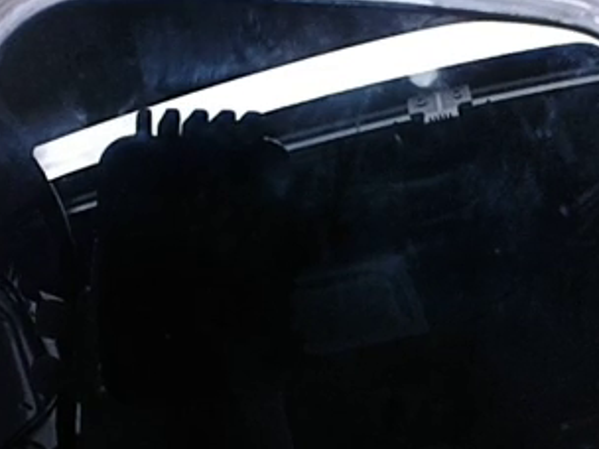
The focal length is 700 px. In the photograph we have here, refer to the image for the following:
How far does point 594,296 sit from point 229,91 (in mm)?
40

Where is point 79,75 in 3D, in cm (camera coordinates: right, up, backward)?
(-2.0, 1.4, -6.0)

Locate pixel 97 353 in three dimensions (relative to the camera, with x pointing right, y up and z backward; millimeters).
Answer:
(-18, -11, -60)

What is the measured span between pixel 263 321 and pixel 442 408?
1.9 cm

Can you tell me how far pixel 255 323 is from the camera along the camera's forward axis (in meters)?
0.062

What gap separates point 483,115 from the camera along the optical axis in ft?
0.210

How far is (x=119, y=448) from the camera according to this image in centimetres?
6.0

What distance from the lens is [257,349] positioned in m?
0.062

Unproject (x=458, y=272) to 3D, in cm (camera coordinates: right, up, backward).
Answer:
(1.5, -0.4, -6.3)

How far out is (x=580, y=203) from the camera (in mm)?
64

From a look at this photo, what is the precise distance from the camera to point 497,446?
0.209 feet

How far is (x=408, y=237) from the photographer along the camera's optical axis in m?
0.063

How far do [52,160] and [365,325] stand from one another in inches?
1.26

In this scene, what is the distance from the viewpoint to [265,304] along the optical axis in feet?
0.203

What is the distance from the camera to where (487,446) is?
0.208ft

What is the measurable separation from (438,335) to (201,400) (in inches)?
0.89

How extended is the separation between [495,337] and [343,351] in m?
0.015

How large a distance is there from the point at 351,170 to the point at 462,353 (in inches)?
0.79
